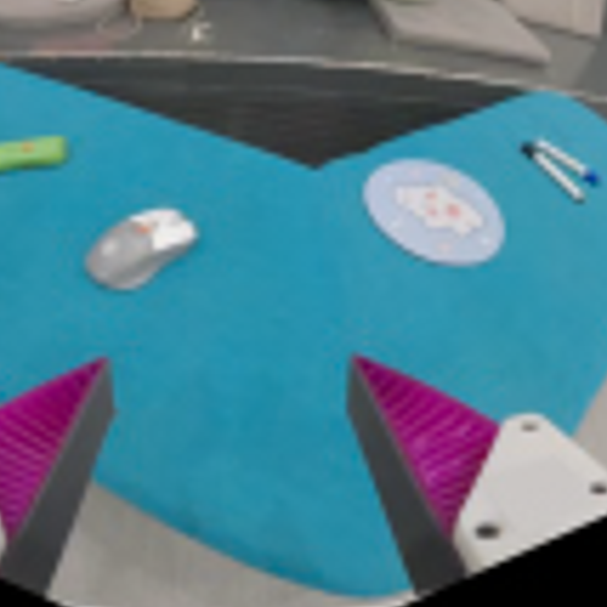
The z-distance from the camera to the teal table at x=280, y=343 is 19.2 in.
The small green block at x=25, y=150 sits 22.1 in from the camera.
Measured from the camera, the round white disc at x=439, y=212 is 24.9 in away.
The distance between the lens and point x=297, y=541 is 14.7 in.
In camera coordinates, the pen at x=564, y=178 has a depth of 28.6 in.
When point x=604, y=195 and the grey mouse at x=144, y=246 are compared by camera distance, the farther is point x=604, y=195.
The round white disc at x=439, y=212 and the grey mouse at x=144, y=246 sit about 14.8 in from each other.
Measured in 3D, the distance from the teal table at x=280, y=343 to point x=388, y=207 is 9.7 in.
